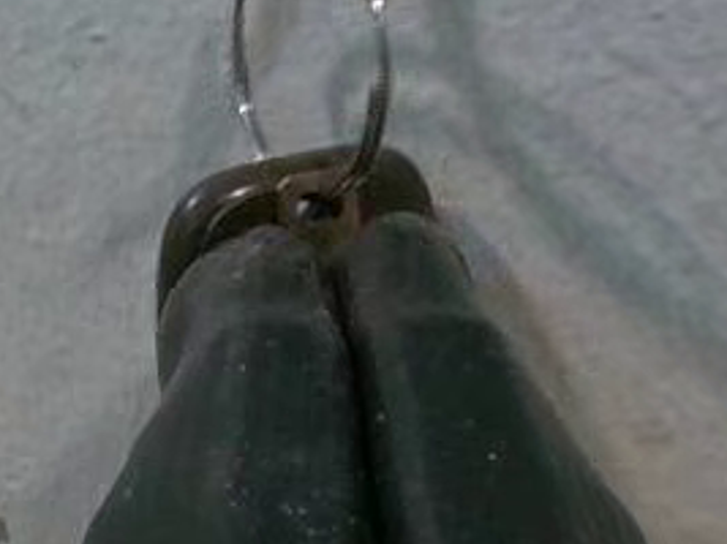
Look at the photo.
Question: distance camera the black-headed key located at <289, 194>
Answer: It's about 11.9 cm away.

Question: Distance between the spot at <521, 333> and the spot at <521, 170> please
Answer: Around 2.0 cm.

